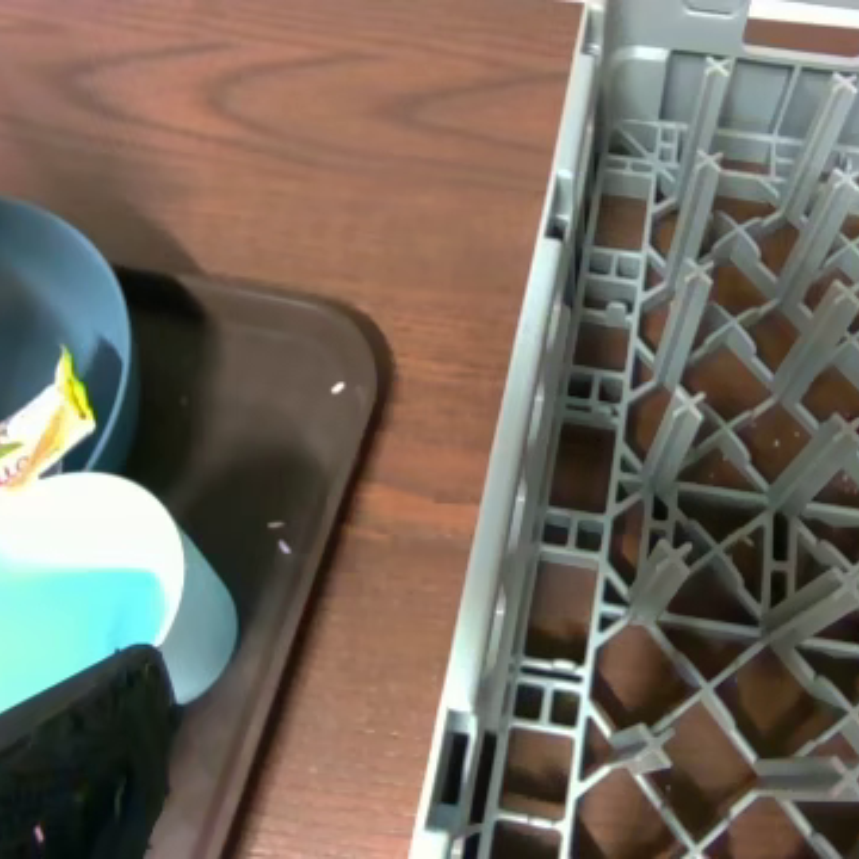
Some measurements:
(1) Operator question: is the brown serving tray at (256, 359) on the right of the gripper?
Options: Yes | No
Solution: No
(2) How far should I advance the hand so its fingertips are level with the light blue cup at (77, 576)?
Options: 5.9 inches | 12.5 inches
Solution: 5.9 inches
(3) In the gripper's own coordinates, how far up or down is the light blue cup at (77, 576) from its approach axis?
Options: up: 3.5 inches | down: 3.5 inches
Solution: down: 3.5 inches
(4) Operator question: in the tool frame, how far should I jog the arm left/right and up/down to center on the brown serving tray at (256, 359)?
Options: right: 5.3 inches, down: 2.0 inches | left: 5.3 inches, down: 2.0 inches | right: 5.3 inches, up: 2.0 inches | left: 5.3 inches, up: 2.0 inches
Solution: left: 5.3 inches, down: 2.0 inches
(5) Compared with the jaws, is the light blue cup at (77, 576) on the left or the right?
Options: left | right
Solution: left
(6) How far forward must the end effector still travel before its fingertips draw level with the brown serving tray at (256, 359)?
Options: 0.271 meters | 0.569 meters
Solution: 0.271 meters
